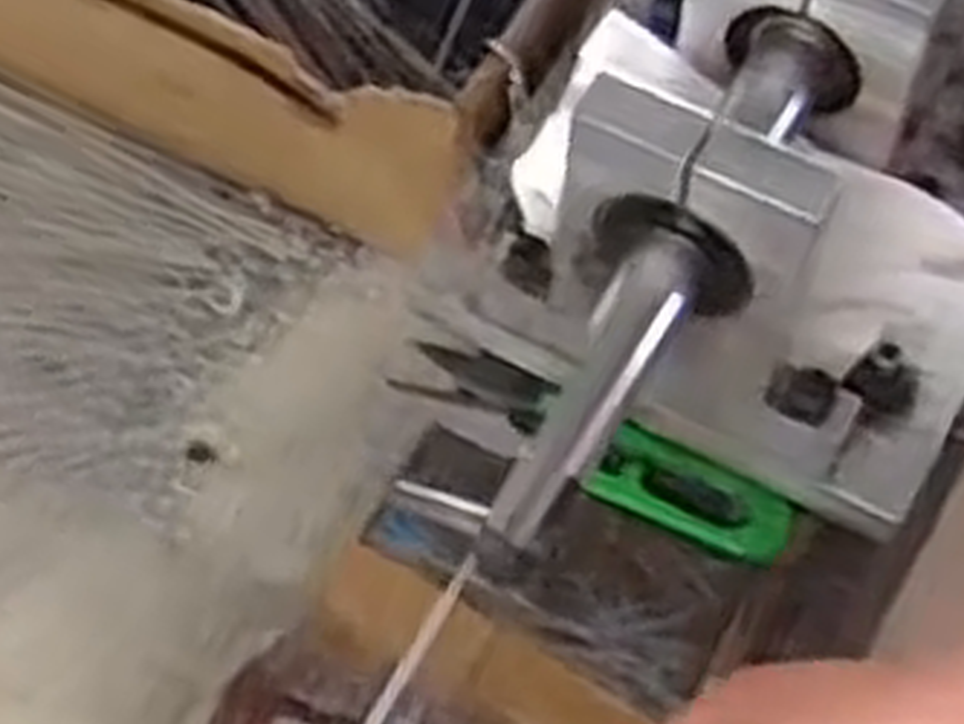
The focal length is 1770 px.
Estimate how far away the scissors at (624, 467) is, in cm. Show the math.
Opposite edges: (411, 465), (795, 529)
Real size parallel to the image plane ≈ 10.8 cm
Size in the image = √((795 - 411)² + (529 - 465)²) = 389 px
Depth = focal length × real size / size in the image = 1770 × 10.8 / 389 = 49.1 cm
